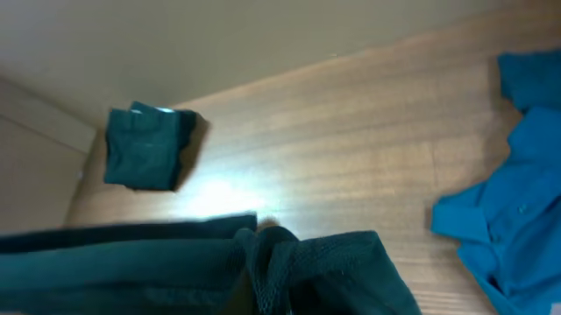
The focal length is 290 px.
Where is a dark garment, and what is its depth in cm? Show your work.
Location: (149, 131)
Endpoints: (140, 188), (154, 107)
Span in the image = sqrt((154 - 140)^2 + (188 - 107)^2) = 82 px
True span ≈ 23.7 cm
Distance = focal length * true span / span in the image = 290 * 23.7 / 82 = 83.8 cm
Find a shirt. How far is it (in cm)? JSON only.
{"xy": [501, 215], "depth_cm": 42.6}
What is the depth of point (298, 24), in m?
0.650
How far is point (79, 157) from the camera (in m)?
1.015
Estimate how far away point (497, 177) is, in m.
0.444
